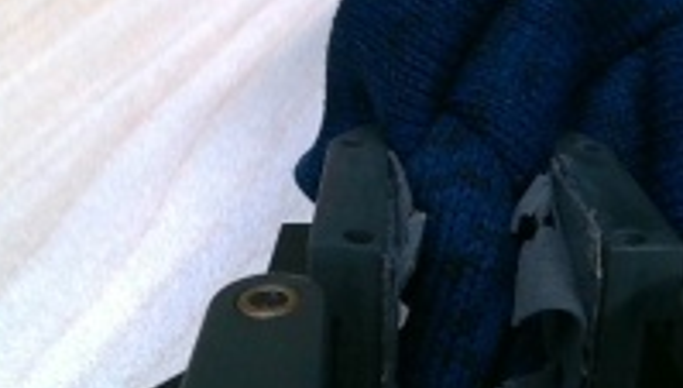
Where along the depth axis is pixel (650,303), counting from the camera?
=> Pixel (650,303) sits about 2.9 inches away.
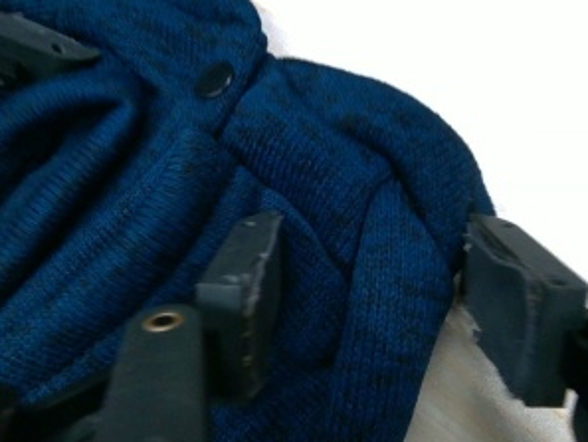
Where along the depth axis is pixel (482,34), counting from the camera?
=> Pixel (482,34) sits about 5.3 inches away.
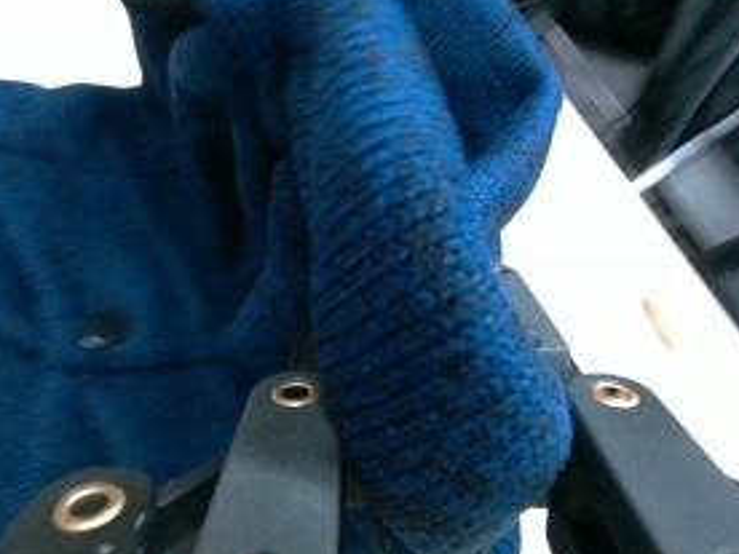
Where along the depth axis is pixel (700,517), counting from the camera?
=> Pixel (700,517) sits about 2.1 inches away.
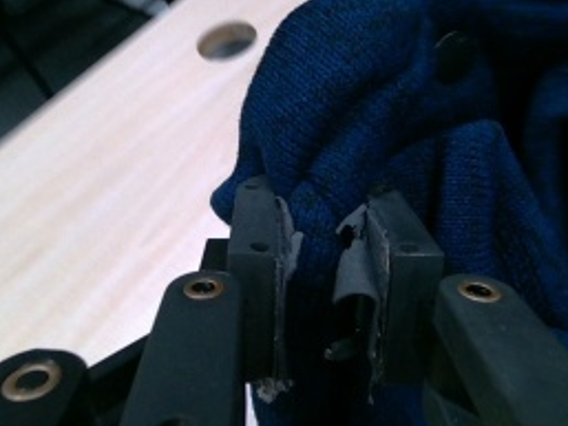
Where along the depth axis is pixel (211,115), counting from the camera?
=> Pixel (211,115) sits about 13.4 inches away.
